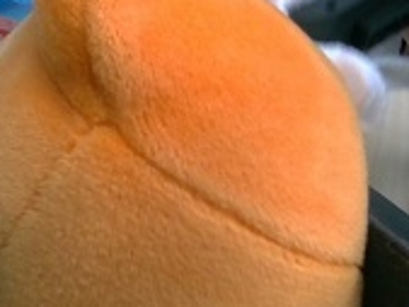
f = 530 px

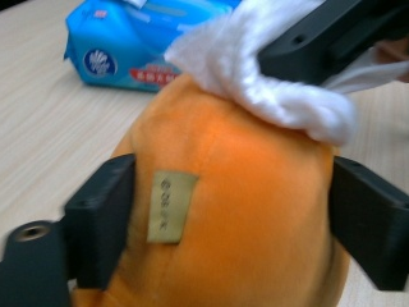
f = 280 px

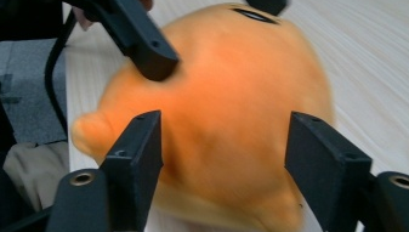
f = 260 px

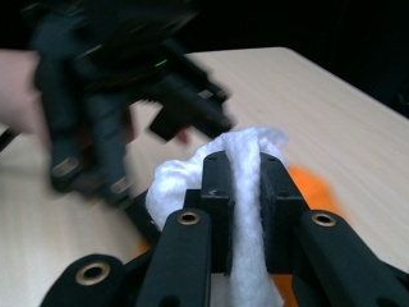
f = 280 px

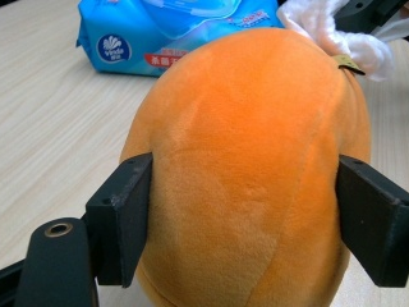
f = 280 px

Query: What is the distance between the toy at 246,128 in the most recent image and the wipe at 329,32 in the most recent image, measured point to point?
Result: ~8.2 cm
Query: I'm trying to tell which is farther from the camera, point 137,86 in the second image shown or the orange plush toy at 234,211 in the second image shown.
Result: I think point 137,86 in the second image shown.
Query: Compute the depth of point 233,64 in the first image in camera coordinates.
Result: Point 233,64 in the first image sits about 7.1 cm away.
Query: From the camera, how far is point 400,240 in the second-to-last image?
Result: Roughly 27.3 cm.
